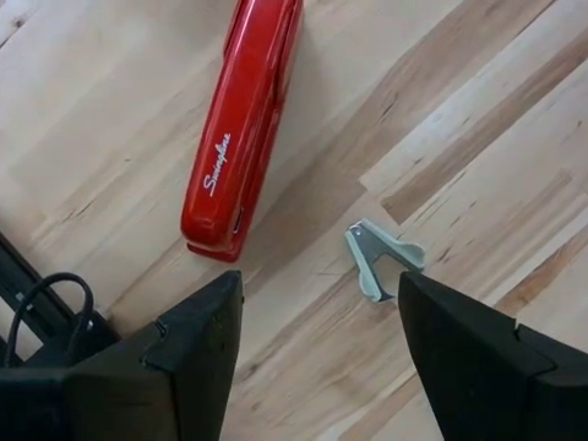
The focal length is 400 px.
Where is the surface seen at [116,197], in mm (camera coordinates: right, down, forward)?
(-131, -17, 289)

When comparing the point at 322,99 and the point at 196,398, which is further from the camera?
the point at 322,99

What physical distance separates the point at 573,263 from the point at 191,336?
315 mm

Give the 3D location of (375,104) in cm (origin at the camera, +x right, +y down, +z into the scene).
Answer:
(5.8, -8.3, 28.7)

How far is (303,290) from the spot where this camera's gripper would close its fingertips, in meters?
0.185

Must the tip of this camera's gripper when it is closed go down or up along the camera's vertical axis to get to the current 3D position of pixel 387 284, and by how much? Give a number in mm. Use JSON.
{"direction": "down", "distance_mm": 25}

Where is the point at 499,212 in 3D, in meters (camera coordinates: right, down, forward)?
(0.148, -0.006, 0.290)

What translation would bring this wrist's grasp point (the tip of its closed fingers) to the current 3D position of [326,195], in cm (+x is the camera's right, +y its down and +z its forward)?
(1.6, -3.8, 17.9)

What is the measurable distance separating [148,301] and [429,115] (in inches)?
9.70

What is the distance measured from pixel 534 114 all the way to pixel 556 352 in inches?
10.91

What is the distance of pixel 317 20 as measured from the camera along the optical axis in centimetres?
28.4

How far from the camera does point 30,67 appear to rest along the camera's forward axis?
284 millimetres

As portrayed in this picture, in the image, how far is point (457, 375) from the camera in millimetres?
77

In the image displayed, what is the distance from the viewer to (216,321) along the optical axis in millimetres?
78

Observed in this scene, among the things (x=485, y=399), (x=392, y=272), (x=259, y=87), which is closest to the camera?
(x=485, y=399)

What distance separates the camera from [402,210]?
0.290m

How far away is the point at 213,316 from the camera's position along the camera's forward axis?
77 millimetres

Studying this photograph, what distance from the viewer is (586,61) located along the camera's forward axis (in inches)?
11.28

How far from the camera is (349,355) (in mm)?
293

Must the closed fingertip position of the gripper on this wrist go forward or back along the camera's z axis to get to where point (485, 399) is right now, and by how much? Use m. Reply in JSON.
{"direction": "back", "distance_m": 0.042}

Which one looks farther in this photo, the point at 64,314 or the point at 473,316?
the point at 64,314

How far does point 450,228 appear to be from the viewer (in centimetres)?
29.0

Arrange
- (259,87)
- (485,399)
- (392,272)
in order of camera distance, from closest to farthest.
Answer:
1. (485,399)
2. (259,87)
3. (392,272)

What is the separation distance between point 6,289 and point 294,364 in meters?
0.214

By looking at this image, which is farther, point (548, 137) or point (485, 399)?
point (548, 137)

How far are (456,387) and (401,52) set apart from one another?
261mm
